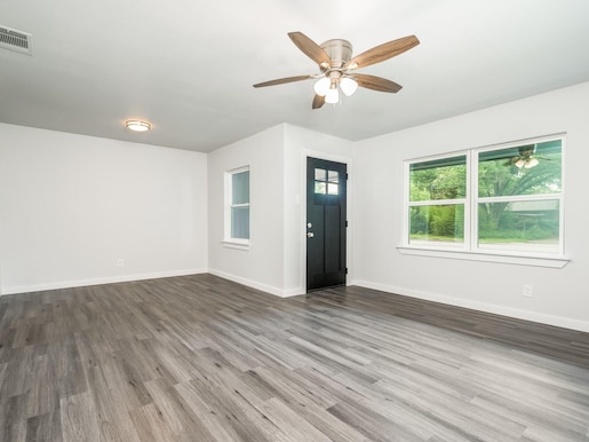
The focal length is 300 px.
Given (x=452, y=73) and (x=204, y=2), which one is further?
(x=452, y=73)

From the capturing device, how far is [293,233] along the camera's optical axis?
447 centimetres

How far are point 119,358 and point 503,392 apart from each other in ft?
9.29

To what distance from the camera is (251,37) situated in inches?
91.5

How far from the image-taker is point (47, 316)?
3317 mm

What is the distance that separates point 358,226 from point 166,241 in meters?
3.73

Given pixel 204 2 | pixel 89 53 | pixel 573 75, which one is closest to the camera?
pixel 204 2

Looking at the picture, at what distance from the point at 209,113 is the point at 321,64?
7.33 feet

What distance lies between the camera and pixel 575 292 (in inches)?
126

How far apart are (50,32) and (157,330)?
2707 mm

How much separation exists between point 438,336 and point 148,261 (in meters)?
4.98

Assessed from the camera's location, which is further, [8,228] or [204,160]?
[204,160]

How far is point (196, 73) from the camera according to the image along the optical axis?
9.47 ft

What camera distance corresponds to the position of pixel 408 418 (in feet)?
5.57

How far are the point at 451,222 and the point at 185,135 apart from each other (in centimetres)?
437

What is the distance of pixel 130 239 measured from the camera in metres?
5.38

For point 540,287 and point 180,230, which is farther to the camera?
point 180,230

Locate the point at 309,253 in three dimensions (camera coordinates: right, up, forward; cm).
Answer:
(22, -52, 468)

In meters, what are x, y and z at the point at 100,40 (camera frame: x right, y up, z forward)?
(-1.56, 1.44, 2.34)

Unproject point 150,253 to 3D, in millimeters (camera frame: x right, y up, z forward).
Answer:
(-2793, -634, 5600)

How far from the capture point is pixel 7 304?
3788 mm

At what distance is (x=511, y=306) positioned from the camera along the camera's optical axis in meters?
3.60

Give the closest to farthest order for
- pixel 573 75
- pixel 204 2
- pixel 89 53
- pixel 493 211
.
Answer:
pixel 204 2 → pixel 89 53 → pixel 573 75 → pixel 493 211
